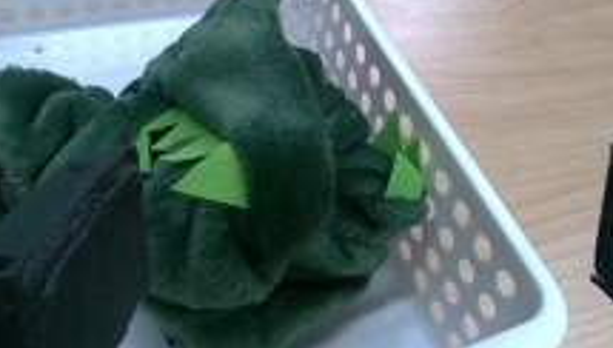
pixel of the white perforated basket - column 417, row 146
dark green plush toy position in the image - column 255, row 189
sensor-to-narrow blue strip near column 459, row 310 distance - Not in view
